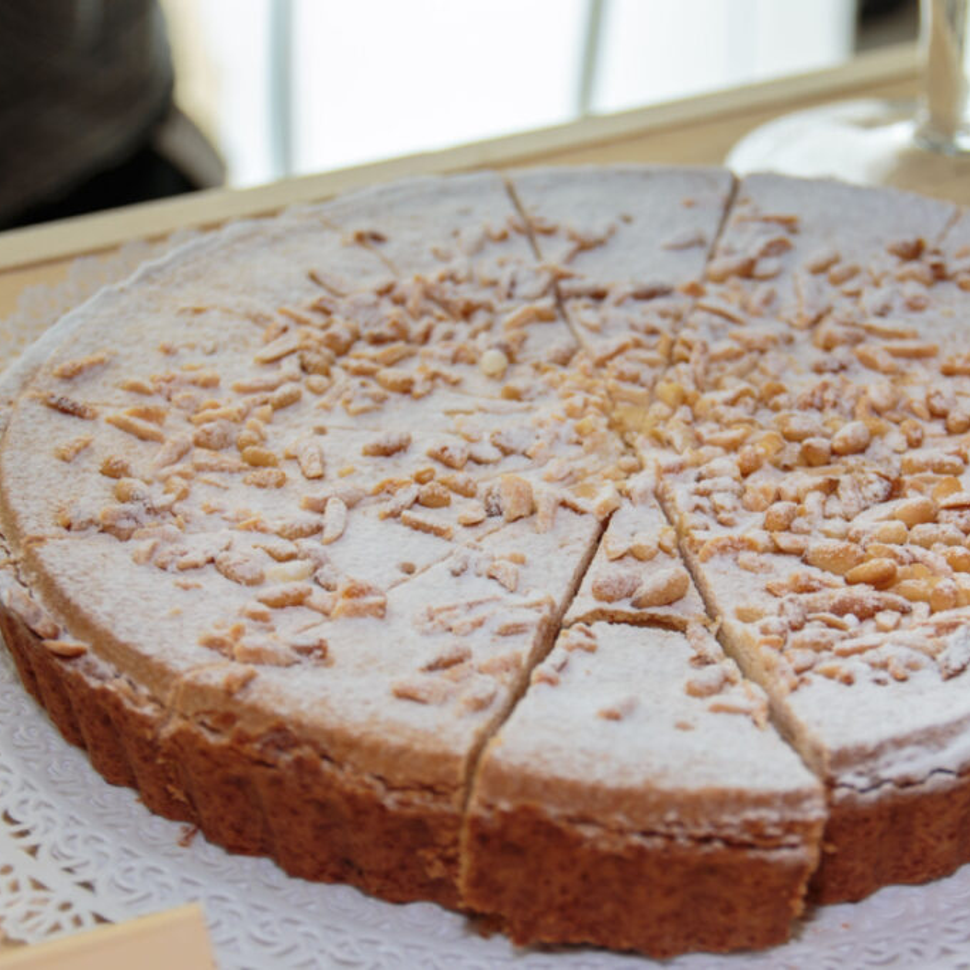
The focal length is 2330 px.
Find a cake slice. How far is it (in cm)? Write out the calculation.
Position in the image: (641, 800)
Opposite edges: (480, 766), (818, 841)
Span in the image = √((818 - 480)² + (841 - 766)²) = 346 px
True span ≈ 6.3 cm
Distance from the camera = focal length × true span / span in the image = 2330 × 6.3 / 346 = 42.4 cm
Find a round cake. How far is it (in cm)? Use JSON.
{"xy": [631, 544], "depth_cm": 48.9}
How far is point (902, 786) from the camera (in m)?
0.429
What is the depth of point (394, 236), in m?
0.601
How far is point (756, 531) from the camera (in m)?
0.491
